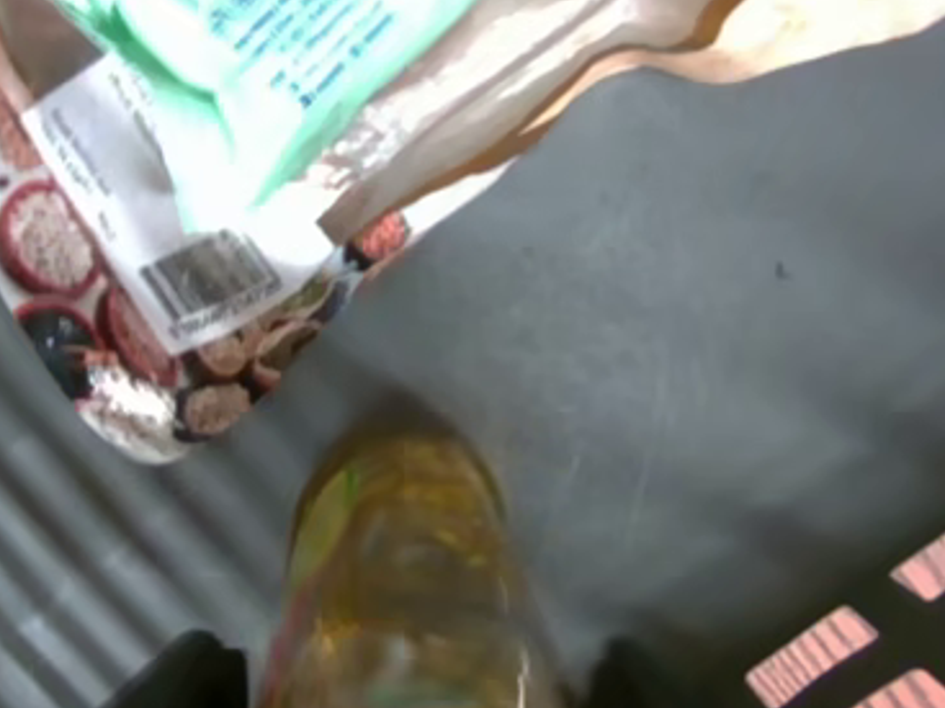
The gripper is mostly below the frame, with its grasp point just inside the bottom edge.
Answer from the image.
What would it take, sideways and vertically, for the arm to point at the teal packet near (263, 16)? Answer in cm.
1.7 centimetres to the left and 6.7 centimetres up, roughly.
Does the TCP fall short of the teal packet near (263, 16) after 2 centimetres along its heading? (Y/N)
Y
